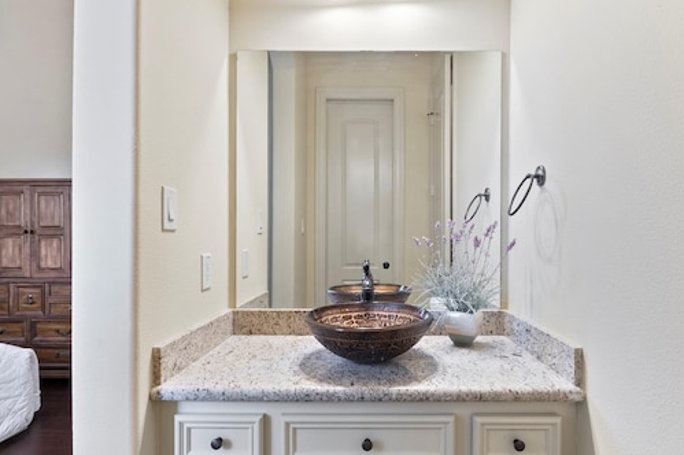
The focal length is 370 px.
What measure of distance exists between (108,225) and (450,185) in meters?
1.24

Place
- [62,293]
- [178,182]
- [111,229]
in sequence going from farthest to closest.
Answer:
[62,293], [178,182], [111,229]

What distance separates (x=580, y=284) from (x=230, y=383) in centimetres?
103

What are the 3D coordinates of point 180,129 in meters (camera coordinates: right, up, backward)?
(-0.51, 0.31, -1.21)

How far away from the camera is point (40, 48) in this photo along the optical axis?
367 cm

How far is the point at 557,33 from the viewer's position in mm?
1149

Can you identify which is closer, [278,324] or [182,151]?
[182,151]

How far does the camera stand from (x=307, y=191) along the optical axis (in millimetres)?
1689

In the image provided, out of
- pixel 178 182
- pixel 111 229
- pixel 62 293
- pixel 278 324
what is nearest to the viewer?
pixel 111 229

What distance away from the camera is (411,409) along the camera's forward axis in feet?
3.37

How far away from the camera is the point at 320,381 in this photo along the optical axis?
3.56ft

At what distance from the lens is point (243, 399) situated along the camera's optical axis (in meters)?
1.04

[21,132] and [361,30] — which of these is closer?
[361,30]

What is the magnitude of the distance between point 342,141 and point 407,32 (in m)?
0.54

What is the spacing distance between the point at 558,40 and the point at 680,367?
98 cm

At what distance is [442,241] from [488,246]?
0.20m

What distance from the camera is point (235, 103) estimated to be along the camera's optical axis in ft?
5.31

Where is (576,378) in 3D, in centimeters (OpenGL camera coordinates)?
(66, -43, -101)

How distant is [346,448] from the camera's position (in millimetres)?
1036

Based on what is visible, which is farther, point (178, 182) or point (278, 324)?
point (278, 324)

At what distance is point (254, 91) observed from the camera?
1.66 meters

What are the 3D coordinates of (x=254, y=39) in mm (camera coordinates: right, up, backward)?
(-370, 803, -1619)

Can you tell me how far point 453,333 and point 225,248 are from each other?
97cm
